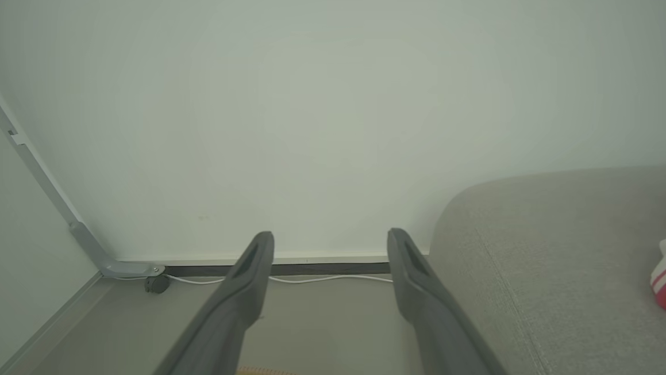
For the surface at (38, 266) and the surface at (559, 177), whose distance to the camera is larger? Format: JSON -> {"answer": "surface at (38, 266)"}
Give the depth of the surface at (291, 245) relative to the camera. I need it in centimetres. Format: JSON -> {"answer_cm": 78.5}
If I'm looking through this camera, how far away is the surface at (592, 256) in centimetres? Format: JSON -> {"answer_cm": 26.9}
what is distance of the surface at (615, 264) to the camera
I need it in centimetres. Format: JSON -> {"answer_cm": 25.5}
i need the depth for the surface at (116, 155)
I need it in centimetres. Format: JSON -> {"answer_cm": 69.9}
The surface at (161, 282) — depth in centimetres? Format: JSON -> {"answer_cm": 83.1}
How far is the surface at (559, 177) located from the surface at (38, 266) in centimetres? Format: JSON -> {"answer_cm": 115.4}
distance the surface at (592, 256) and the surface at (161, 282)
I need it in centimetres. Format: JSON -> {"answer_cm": 98.9}
